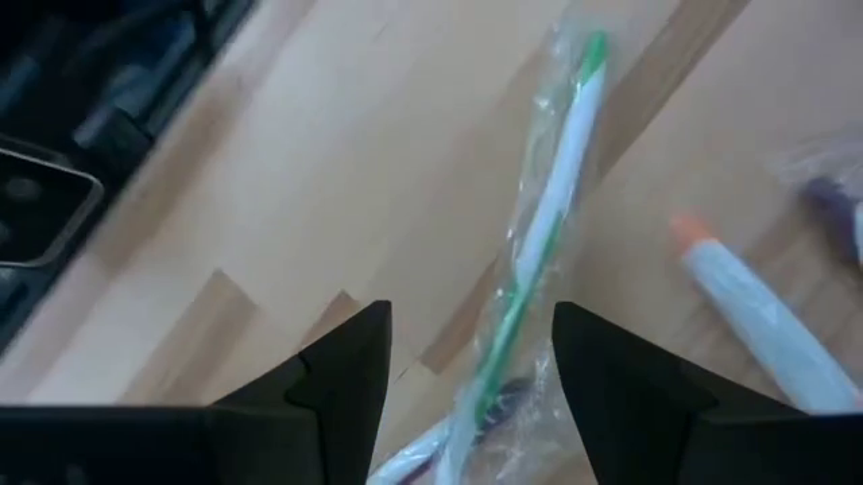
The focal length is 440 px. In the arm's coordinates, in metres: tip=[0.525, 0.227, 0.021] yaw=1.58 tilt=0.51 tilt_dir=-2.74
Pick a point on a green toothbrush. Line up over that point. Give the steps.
Green toothbrush: at (531, 256)
Going straight down, the gripper lands at: (485, 313)
Error right in the picture ≈ 0.015 m
Error up in the picture ≈ 0.017 m
Picture right, in the arm's axes = (cos(yaw), sin(yaw)) = (cos(1.58), sin(1.58)) = (-0.009, 1.000)
Picture up, in the arm's axes = (-sin(yaw), cos(yaw)) = (-1.000, -0.009)
Move = error right · picture right + error up · picture up = 0.015 · (-0.009, 1.000) + 0.017 · (-1.000, -0.009) = (-0.017, 0.015) m
New position = tip + move = (0.525, 0.227) + (-0.017, 0.015) = (0.508, 0.242) m
Distance to move = √((-0.017)² + 0.015²) = 0.023 m
Lined up before the move (within 0.02 m)? 0.023 ≥ 0.02, so no
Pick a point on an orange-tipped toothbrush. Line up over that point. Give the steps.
Orange-tipped toothbrush: at (755, 317)
Going straight down, the gripper lands at: (485, 313)
Error right in the picture ≈ 0.074 m
Error up in the picture ≈ -0.001 m
Picture right, in the arm's axes = (cos(yaw), sin(yaw)) = (cos(1.58), sin(1.58)) = (-0.009, 1.000)
Picture up, in the arm's axes = (-sin(yaw), cos(yaw)) = (-1.000, -0.009)
Move = error right · picture right + error up · picture up = 0.074 · (-0.009, 1.000) + (-0.001) · (-1.000, -0.009) = (0.000, 0.074) m
New position = tip + move = (0.525, 0.227) + (0.000, 0.074) = (0.525, 0.301) m
Distance to move = √(0.000² + 0.074²) = 0.074 m
Lined up before the move (within 0.02 m)? 0.074 ≥ 0.02, so no
